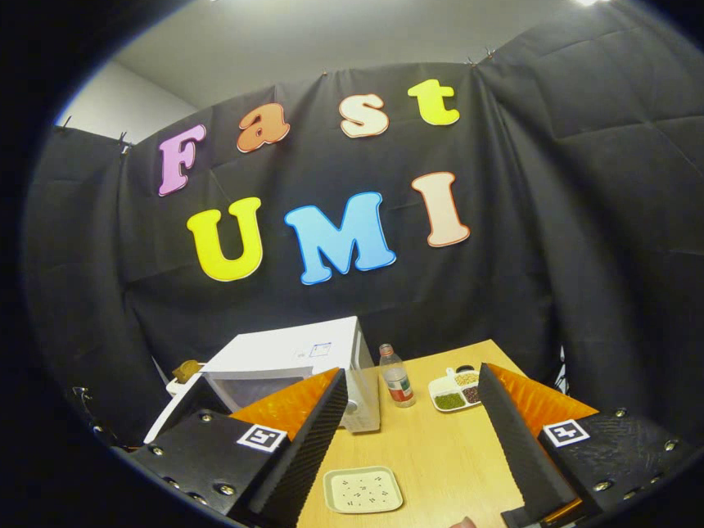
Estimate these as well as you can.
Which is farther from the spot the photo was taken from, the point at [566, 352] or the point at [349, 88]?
The point at [349, 88]
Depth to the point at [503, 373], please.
About 114 millimeters
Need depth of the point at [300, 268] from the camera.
About 892 millimeters
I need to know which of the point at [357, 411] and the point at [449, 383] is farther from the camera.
The point at [449, 383]
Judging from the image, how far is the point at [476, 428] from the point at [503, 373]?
About 485 millimeters
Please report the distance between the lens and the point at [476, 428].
About 415 millimeters
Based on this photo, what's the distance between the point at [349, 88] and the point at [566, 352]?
About 1384 millimeters
